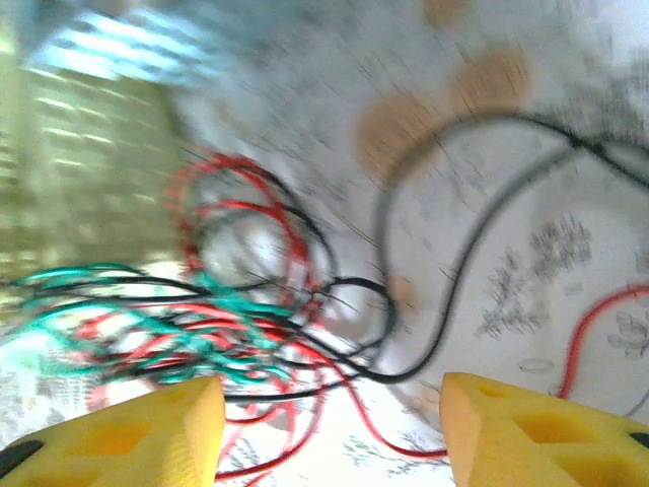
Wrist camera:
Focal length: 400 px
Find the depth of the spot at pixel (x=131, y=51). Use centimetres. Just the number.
17.4
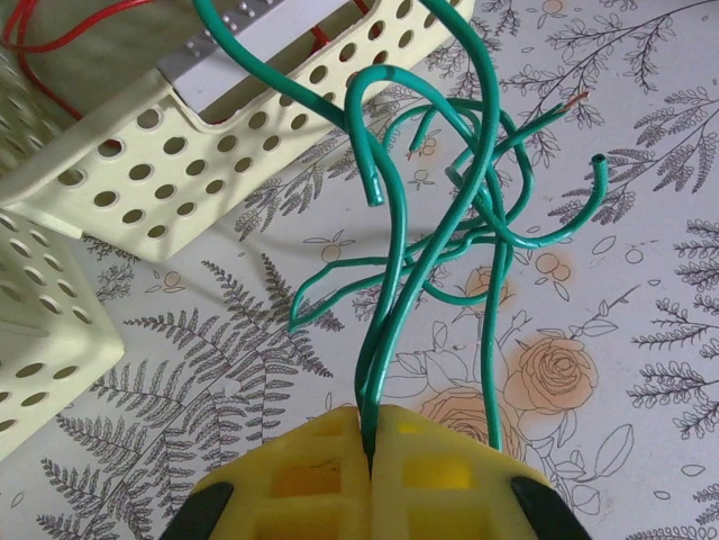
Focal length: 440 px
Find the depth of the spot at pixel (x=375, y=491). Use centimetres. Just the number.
6.1
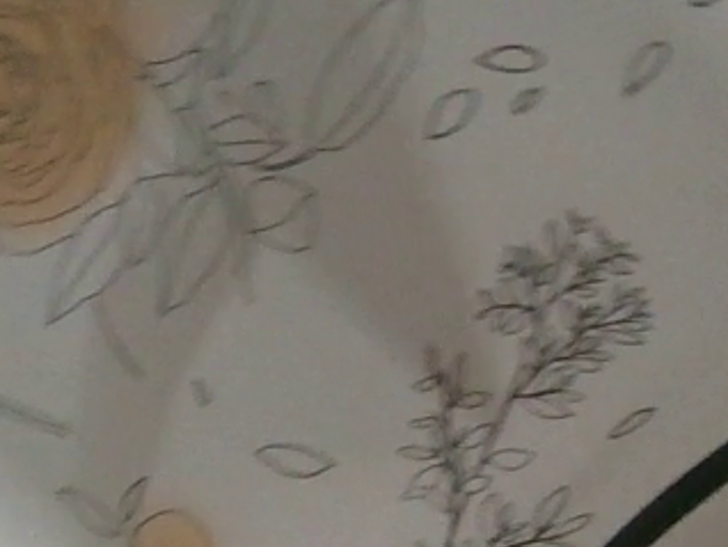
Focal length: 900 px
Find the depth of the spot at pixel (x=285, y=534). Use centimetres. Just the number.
11.6
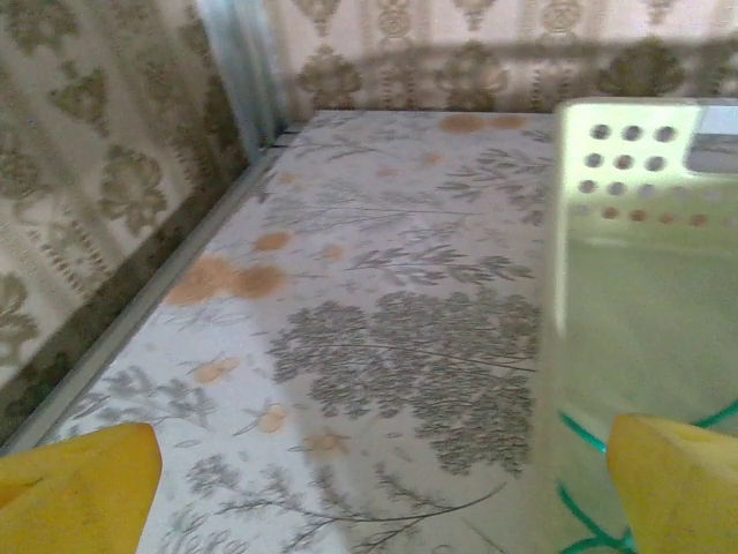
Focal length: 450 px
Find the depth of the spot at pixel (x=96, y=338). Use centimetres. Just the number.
32.5
